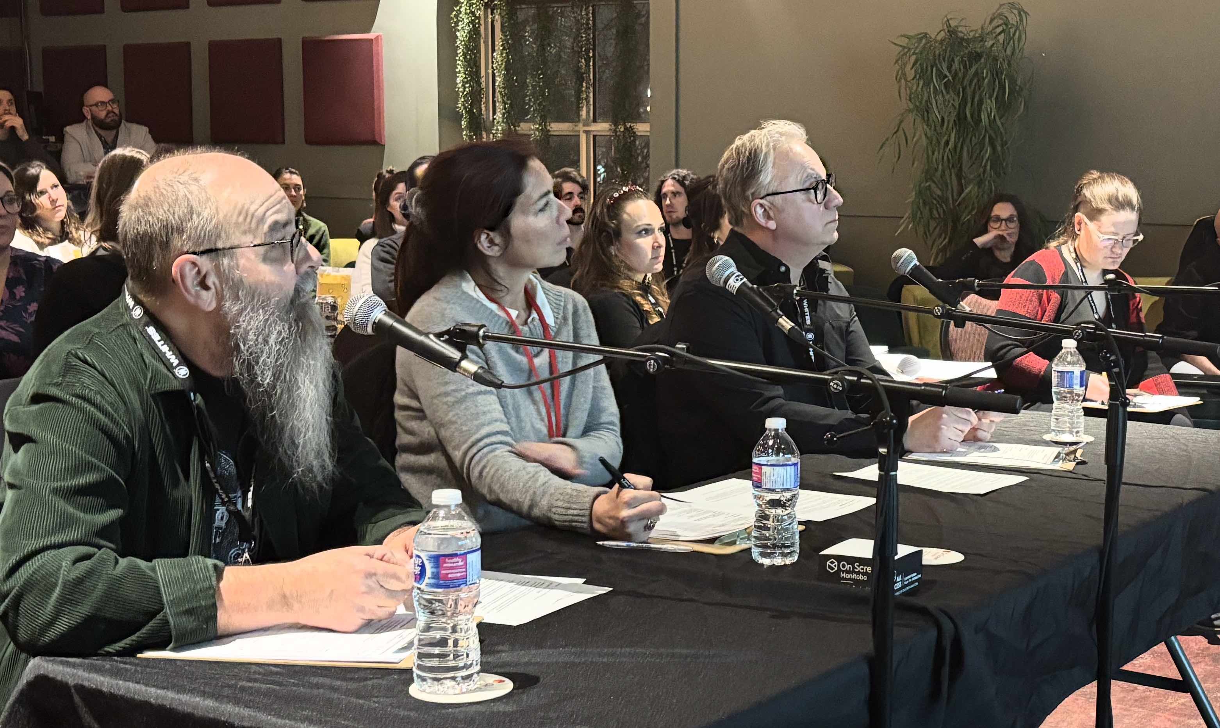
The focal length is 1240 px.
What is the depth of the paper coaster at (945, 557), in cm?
182.9
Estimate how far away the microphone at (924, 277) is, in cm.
215.8
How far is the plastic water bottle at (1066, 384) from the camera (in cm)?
294.3
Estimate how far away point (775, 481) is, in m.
1.882
